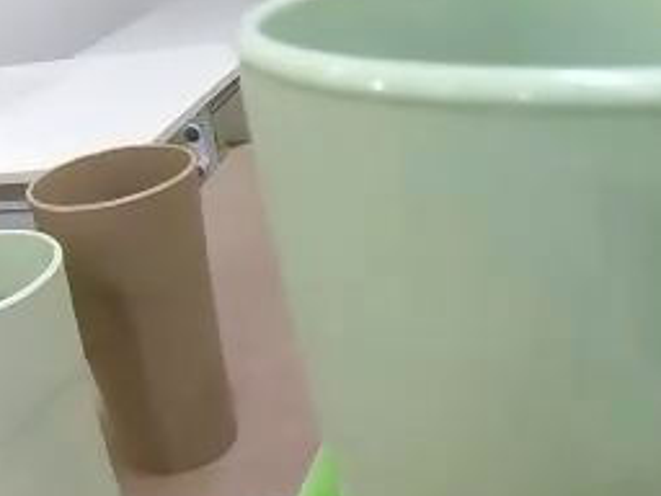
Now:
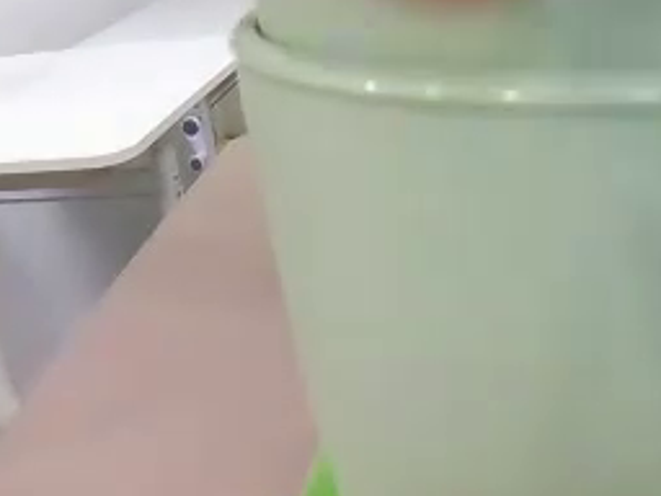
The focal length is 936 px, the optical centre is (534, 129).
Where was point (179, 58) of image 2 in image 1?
[180, 66]
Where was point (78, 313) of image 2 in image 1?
hidden
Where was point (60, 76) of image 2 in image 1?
[61, 85]
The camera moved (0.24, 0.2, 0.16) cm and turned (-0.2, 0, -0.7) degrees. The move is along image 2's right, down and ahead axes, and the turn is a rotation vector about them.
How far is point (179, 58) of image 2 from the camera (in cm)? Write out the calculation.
Same point in image 1: (180, 66)
Lens distortion: too large to triangulate
Depth: about 138.8 cm
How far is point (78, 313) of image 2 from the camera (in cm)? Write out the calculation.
Same point in image 1: hidden, so can't triangulate
Depth: about 229.5 cm
